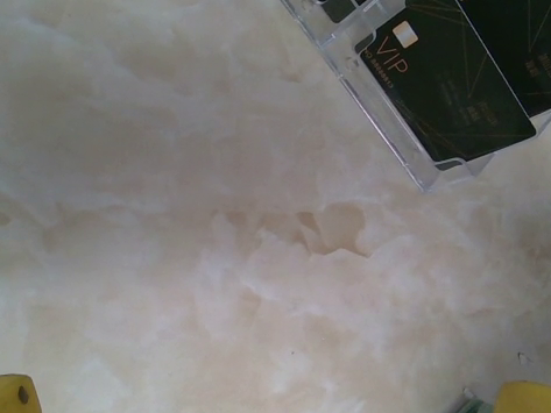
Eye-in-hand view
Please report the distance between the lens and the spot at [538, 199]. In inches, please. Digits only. 12.1
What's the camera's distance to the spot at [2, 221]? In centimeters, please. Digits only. 16.4
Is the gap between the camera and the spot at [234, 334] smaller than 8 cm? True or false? False.
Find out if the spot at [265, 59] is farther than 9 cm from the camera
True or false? True.
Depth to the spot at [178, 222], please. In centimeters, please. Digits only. 19.4
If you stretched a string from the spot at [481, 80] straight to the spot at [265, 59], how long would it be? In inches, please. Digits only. 4.1
